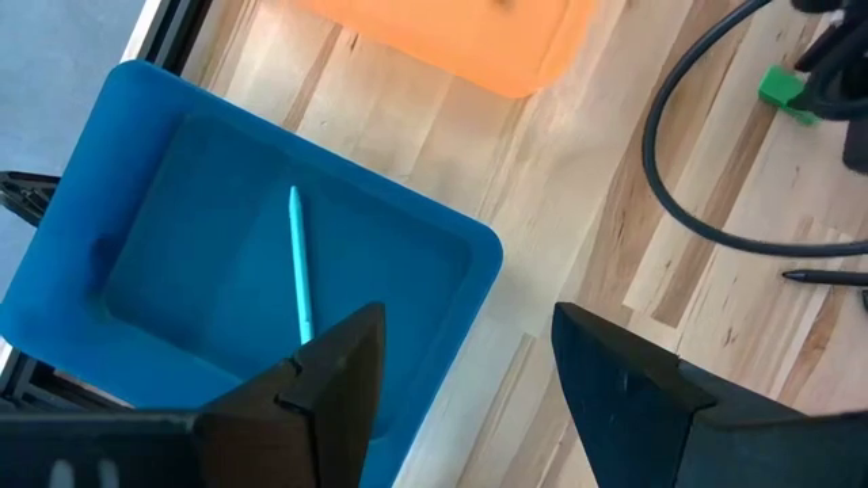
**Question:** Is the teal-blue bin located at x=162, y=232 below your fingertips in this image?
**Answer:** no

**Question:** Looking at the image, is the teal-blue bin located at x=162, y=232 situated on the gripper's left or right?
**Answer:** left

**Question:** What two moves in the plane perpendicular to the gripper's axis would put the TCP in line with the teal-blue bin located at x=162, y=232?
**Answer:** left by 21.3 centimetres, then down by 4.3 centimetres

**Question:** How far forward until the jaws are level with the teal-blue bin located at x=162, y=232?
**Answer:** 20.8 centimetres

